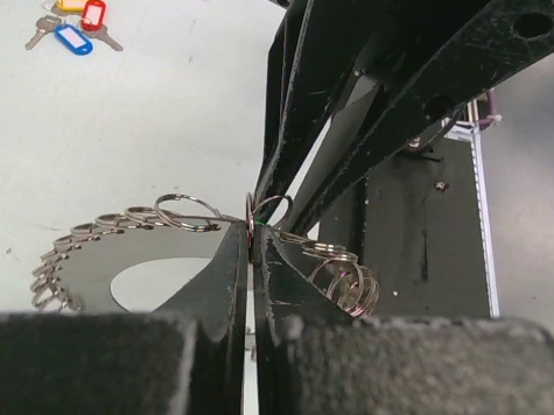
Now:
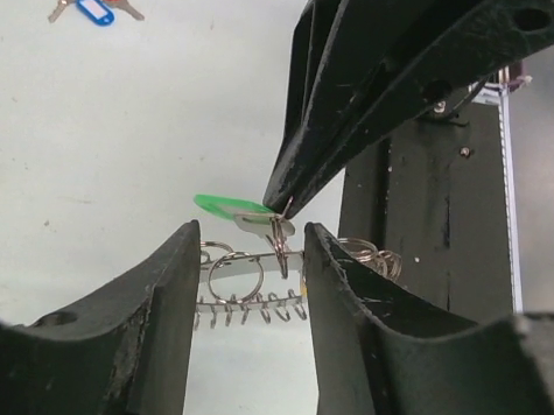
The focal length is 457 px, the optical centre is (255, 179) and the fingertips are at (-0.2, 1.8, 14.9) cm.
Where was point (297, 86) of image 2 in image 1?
[274, 109]
